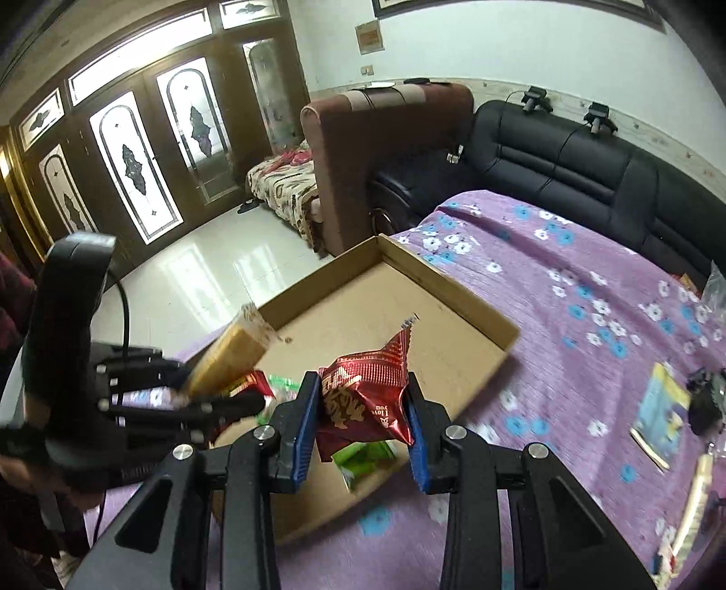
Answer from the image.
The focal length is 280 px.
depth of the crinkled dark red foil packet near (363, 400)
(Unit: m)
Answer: It's 0.095 m away.
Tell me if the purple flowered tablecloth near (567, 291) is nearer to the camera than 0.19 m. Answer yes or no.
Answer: No
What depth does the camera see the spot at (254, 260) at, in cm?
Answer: Its depth is about 187.6 cm.
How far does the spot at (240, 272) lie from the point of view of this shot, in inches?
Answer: Roughly 71.2 in.
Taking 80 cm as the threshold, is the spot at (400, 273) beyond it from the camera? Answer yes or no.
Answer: No
